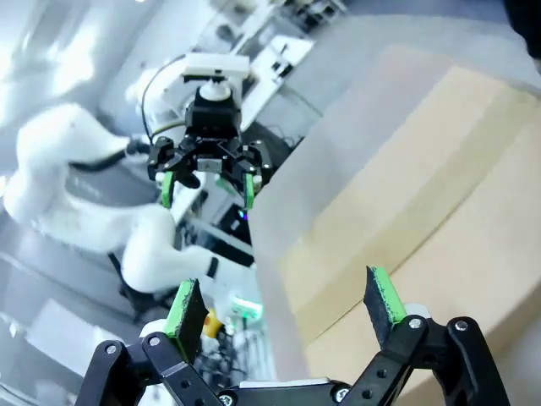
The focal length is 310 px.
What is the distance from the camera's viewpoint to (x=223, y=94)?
391 mm

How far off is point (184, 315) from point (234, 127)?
332 millimetres

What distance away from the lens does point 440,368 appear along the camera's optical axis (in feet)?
0.291

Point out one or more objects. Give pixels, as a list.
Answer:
- box (414,212)

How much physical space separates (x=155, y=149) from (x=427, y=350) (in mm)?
383

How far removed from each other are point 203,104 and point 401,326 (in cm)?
37.0

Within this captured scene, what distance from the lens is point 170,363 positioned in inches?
3.30

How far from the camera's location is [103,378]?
0.074m

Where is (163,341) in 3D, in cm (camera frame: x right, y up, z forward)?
(-3.8, -4.5, 9.3)

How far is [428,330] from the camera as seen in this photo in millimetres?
92

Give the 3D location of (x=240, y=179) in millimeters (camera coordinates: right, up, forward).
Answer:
(-45, 39, 404)

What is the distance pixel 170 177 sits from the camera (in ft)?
1.201

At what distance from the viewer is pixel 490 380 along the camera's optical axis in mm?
62

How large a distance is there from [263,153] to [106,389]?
36.8cm

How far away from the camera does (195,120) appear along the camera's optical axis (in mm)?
390

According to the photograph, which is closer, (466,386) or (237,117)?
(466,386)
